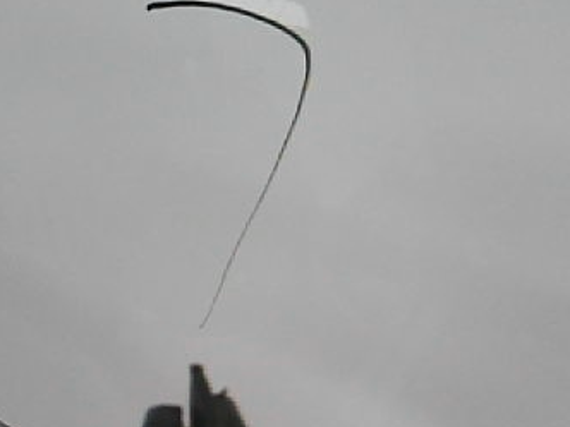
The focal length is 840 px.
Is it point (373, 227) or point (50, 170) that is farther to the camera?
point (50, 170)

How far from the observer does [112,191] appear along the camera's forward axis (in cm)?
45.0

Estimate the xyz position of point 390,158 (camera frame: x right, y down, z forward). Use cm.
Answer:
(4.5, -2.4, 37.6)

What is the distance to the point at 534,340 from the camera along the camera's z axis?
347 millimetres

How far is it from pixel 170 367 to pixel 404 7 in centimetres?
21.0

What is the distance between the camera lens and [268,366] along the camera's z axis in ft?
1.34

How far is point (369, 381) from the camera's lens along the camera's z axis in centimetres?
38.3

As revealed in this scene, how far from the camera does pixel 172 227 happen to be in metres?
0.43

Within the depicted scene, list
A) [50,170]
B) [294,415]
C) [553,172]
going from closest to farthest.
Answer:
[553,172] → [294,415] → [50,170]

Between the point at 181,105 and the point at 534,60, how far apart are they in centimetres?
17.0

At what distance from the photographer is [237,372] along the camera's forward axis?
0.42m

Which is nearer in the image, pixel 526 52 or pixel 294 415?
pixel 526 52

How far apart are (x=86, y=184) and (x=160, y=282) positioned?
0.07 m

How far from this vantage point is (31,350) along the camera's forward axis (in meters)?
0.48

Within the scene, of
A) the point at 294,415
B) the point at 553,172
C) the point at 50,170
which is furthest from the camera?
the point at 50,170

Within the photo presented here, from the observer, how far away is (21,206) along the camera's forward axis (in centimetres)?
48.0

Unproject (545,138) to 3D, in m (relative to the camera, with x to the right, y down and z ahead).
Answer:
(0.099, -0.029, 0.345)

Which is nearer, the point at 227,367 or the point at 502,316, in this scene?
the point at 502,316

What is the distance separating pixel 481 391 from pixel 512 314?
0.04 metres

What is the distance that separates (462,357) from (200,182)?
151mm

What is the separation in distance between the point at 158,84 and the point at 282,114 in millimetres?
75

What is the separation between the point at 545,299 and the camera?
345 mm

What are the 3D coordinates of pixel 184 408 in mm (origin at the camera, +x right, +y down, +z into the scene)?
(-52, 103, 439)
